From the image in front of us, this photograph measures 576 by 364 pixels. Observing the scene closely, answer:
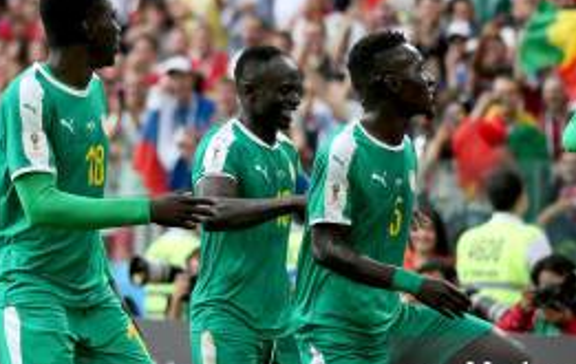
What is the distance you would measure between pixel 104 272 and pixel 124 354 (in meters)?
0.36

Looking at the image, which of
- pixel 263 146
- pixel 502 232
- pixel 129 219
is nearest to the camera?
pixel 129 219

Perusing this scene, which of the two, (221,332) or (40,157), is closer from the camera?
(40,157)

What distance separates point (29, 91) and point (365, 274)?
4.80 ft

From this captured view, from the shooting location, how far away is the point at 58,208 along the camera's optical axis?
364 inches

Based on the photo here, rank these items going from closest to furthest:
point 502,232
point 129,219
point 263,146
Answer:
1. point 129,219
2. point 263,146
3. point 502,232

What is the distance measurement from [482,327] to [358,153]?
1.19 metres

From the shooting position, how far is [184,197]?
9062mm

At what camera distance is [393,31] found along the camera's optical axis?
9.89 meters

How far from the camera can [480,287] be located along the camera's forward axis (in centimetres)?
1594

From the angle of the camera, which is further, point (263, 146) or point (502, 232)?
point (502, 232)

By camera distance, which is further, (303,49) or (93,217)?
(303,49)

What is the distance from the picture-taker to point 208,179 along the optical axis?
10.8 m

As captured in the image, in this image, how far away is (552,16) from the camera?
19.1 m

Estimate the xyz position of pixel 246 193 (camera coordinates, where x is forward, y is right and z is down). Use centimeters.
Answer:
(1099, -19, 5)

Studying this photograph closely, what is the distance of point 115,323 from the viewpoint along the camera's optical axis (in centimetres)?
988

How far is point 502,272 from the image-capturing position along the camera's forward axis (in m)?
15.9

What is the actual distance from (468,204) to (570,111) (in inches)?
57.6

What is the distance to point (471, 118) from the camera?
59.5ft

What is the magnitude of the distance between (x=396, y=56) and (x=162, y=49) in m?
13.1

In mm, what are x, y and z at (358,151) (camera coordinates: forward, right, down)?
(9801, 279, -122)

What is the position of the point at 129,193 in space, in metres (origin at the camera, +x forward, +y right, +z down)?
(19.42, -1.25, 0.09)

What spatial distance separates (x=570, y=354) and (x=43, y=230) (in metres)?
5.66
